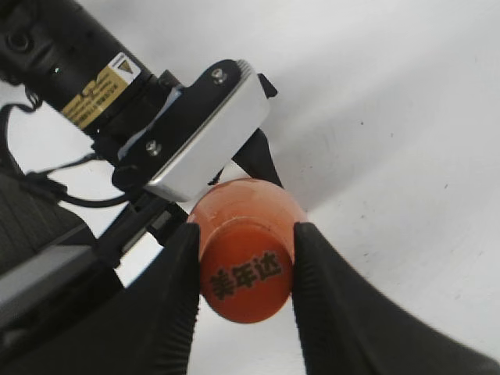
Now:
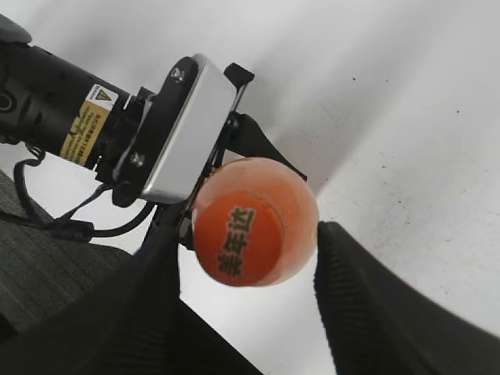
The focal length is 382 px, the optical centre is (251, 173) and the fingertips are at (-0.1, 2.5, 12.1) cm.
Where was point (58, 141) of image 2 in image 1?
[64, 97]
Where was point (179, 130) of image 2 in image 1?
[205, 132]
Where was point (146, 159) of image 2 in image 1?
[162, 151]
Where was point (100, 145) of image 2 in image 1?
[107, 116]
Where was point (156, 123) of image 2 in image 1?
[183, 117]
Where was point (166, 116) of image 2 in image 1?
[196, 113]
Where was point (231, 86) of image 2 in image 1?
[266, 104]
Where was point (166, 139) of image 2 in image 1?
[189, 137]
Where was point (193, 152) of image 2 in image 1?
[210, 158]
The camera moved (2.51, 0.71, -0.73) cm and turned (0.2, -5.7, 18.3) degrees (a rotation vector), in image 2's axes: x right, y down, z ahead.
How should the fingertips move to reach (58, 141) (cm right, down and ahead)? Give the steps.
In image 1: (64, 97)
Lens distortion: small
With the camera's turn undone = (64, 97) rotated by (-0.2, 5.7, -18.3) degrees = (95, 156)
Disparity in x = 95 - 58 = 37 px
Pixels from centre = 95 - 251 = -156 px
Depth = (focal length * move right - pixels from centre * move ahead) / disparity = (382 * 2.51 - (-156) * (-0.73)) / 37 = (958.82 - 113.88) / 37 = 844.94 / 37 = 22.8 cm
Right of the camera = (x - centre x) * depth / focal length = (58 - 251) * 22.8 / 382 = -11.5 cm
Down from the camera = (y - centre y) * depth / focal length = (141 - 173) * 22.8 / 382 = -1.9 cm
Offset = (right, down, depth) - fingertips = (-11.5, -1.9, 22.8) - (-0.1, 2.5, 12.1) = (-11.4, -4.4, 10.7) cm
Between the fingers? no
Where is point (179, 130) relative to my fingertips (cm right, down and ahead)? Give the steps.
In image 1: (205, 132)
Lens distortion: small
With the camera's turn undone = (205, 132) rotated by (-0.2, 5.7, -18.3) degrees = (232, 144)
Disparity in x = 232 - 179 = 53 px
Pixels from centre = 232 - 251 = -19 px
Depth = (focal length * move right - pixels from centre * move ahead) / disparity = (382 * 2.51 - (-19) * (-0.73)) / 53 = (958.82 - 13.87) / 53 = 944.95 / 53 = 17.8 cm
Right of the camera = (x - centre x) * depth / focal length = (179 - 251) * 17.8 / 382 = -3.4 cm
Down from the camera = (y - centre y) * depth / focal length = (130 - 173) * 17.8 / 382 = -2.0 cm
Offset = (right, down, depth) - fingertips = (-3.4, -2.0, 17.8) - (-0.1, 2.5, 12.1) = (-3.3, -4.5, 5.7) cm
Between the fingers? no
